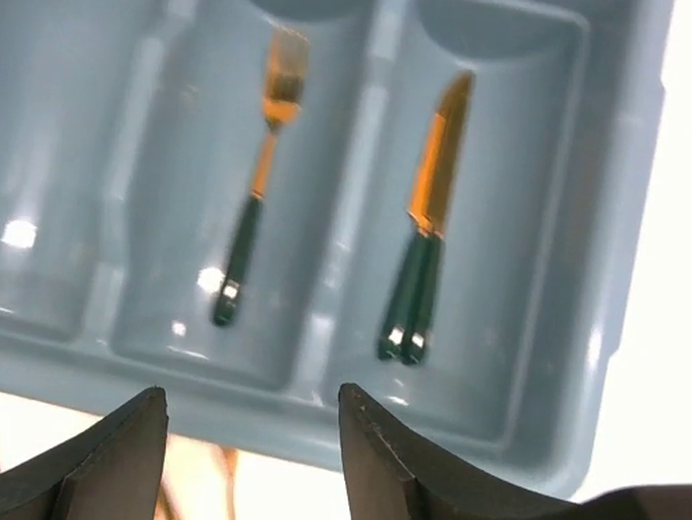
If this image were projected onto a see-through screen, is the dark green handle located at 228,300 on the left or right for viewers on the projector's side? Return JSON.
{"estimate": "left"}
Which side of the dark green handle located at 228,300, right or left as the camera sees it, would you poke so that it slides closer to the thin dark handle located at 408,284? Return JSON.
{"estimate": "left"}
